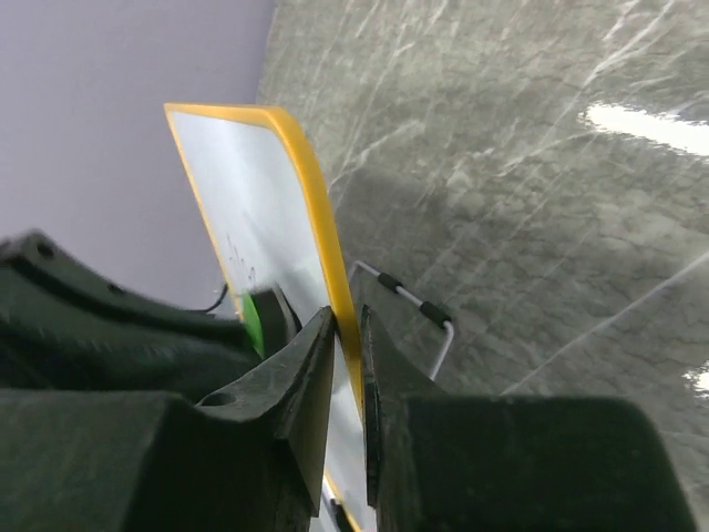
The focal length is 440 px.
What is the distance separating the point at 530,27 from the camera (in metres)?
0.262

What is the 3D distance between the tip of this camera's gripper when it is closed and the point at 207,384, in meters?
0.096

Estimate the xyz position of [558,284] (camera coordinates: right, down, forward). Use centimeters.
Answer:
(10.9, 1.1, 24.1)

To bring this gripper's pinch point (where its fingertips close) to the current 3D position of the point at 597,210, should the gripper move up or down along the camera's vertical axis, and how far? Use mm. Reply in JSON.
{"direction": "up", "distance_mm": 46}

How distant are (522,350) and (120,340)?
0.213 metres

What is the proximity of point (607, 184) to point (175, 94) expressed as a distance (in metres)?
0.677

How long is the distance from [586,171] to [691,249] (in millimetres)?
65

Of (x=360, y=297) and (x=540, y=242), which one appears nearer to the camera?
(x=540, y=242)

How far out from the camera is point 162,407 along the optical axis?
0.112ft

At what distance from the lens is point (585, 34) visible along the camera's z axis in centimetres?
23.1

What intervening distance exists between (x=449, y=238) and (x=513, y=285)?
66 mm

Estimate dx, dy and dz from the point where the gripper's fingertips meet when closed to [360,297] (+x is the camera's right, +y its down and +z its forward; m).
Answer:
(0.003, 0.014, 0.270)

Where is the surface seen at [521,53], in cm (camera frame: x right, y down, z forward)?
(9.8, -13.0, 26.7)

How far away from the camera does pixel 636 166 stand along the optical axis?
207 millimetres

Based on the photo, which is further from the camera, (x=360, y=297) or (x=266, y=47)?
(x=266, y=47)

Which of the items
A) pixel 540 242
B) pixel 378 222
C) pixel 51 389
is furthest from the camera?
pixel 378 222

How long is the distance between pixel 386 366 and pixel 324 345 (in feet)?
0.094

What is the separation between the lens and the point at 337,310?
138 mm

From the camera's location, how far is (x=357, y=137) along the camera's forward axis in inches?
17.09

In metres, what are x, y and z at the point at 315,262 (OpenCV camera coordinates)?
(-0.016, -0.001, 0.141)

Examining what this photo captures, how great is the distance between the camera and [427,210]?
1.113 feet

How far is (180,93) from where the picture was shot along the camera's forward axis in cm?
69.5

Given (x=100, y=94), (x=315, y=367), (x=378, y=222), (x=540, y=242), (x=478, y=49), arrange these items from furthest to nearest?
(x=100, y=94) > (x=378, y=222) > (x=478, y=49) > (x=540, y=242) > (x=315, y=367)

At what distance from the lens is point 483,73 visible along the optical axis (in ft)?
0.961

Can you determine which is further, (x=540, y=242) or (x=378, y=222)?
(x=378, y=222)

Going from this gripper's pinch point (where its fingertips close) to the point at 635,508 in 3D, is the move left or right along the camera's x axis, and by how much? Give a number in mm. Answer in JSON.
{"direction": "right", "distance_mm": 24}

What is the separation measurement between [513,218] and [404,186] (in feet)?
0.387
